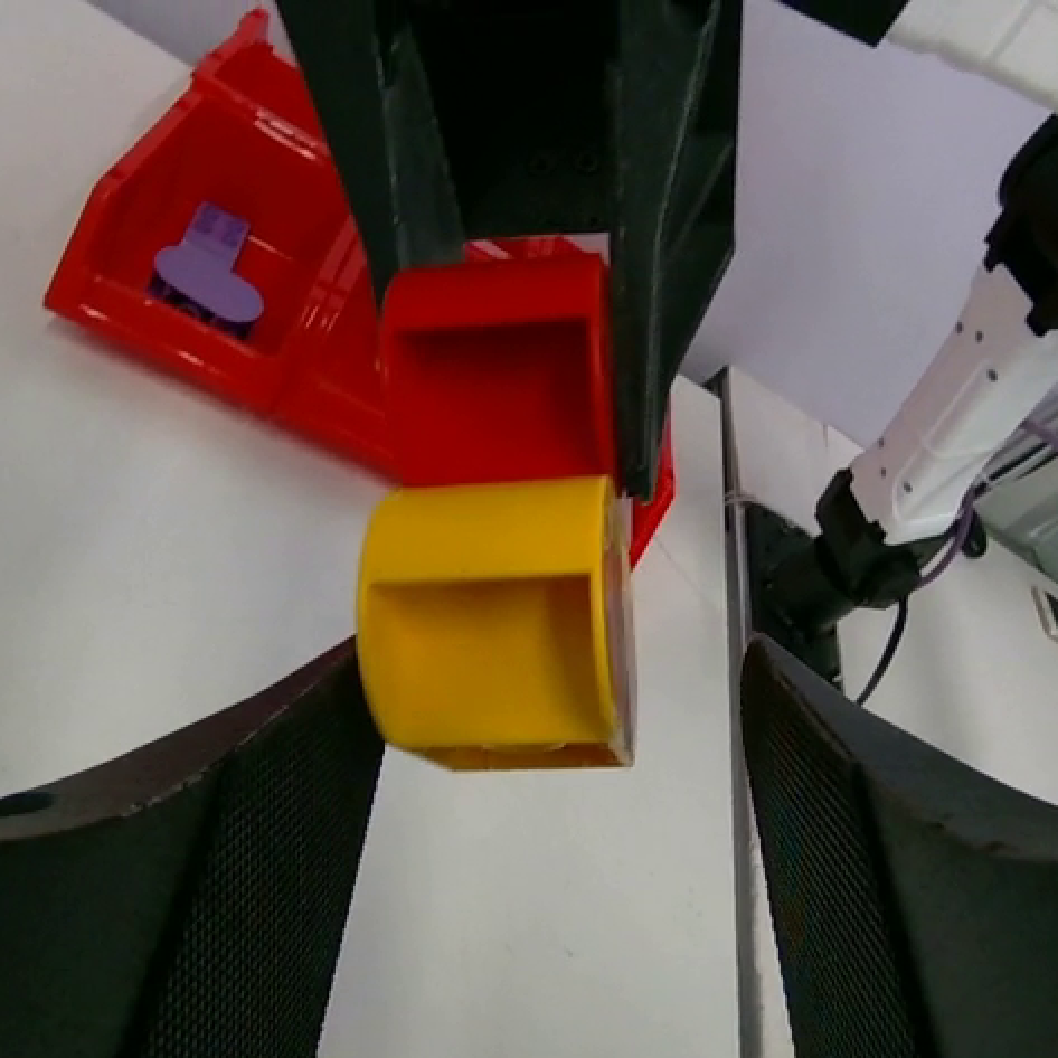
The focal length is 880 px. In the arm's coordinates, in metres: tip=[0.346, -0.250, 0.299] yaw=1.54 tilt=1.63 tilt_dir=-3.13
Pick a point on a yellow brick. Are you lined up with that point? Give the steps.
Yellow brick: pixel (493, 620)
Spot straight below the gripper: (177, 1030)
Error right in the picture ≈ -0.024 m (as if seen from straight overhead; perspective puts the point's pixel right of the landing spot)
Error up in the picture ≈ -0.022 m (as if seen from straight overhead; perspective puts the point's pixel above the landing spot)
Picture right, in the arm's axes = (cos(yaw), sin(yaw)) = (cos(1.54), sin(1.54)) = (0.031, 1.000)
Picture up, in the arm's axes = (-sin(yaw), cos(yaw)) = (-1.000, 0.031)
Move = error right * picture right + error up * picture up = -0.024 * (0.031, 1.000) + (-0.022) * (-1.000, 0.031) = (0.021, -0.025) m
Goal = tip + move = (0.346, -0.250) + (0.021, -0.025) = (0.367, -0.275) m
Distance to move = sqrt(0.021^2 + (-0.025)^2) = 0.033 m
Lined up (within 0.02 m)? 0.033 >= 0.02, so no
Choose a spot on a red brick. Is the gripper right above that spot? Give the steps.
Red brick: pixel (499, 370)
Spot straight below the gripper: (177, 1030)
Error right in the picture ≈ -0.031 m (as if seen from straight overhead; perspective puts the point's pixel right of the landing spot)
Error up in the picture ≈ 0.015 m
Picture right, in the arm's axes = (cos(yaw), sin(yaw)) = (cos(1.54), sin(1.54)) = (0.031, 1.000)
Picture up, in the arm's axes = (-sin(yaw), cos(yaw)) = (-1.000, 0.031)
Move = error right * picture right + error up * picture up = -0.031 * (0.031, 1.000) + 0.015 * (-1.000, 0.031) = (-0.016, -0.031) m
Goal = tip + move = (0.346, -0.250) + (-0.016, -0.031) = (0.330, -0.281) m
Distance to move = sqrt((-0.016)^2 + (-0.031)^2) = 0.035 m
Lined up (within 0.02 m)? 0.035 >= 0.02, so no
